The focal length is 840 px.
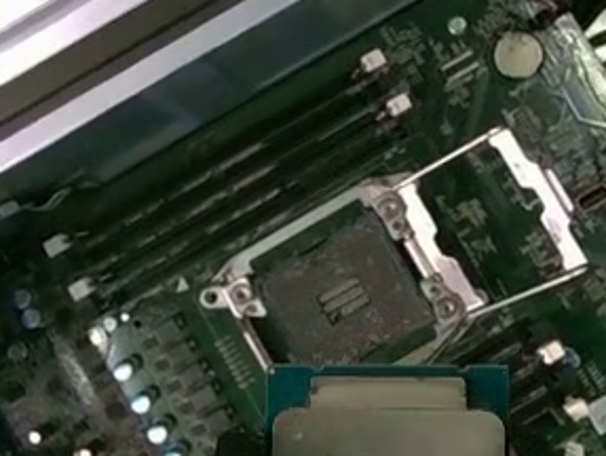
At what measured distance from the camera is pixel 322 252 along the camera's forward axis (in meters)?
0.348

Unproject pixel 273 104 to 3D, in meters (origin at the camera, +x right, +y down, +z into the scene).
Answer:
(-0.012, -0.052, 0.348)

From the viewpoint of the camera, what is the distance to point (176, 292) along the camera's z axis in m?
0.354

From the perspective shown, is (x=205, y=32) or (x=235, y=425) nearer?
(x=205, y=32)

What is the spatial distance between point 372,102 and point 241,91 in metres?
0.055

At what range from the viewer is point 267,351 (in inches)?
13.84

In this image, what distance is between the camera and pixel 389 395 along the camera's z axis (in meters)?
0.159

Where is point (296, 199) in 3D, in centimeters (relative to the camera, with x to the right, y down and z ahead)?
(-0.2, -1.2, 34.9)

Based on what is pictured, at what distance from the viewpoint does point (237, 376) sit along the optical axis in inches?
13.93

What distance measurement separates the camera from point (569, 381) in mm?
335

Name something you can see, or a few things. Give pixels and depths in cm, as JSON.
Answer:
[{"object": "bare socket", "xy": [336, 279], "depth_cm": 34.8}]

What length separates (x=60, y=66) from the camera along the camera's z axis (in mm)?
203

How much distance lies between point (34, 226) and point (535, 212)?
20.8cm

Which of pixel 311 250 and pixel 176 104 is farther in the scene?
pixel 311 250

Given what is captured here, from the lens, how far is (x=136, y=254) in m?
0.353

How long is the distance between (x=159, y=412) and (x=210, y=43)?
199 millimetres

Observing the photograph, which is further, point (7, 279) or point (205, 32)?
point (7, 279)

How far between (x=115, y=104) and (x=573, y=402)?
21.7 cm
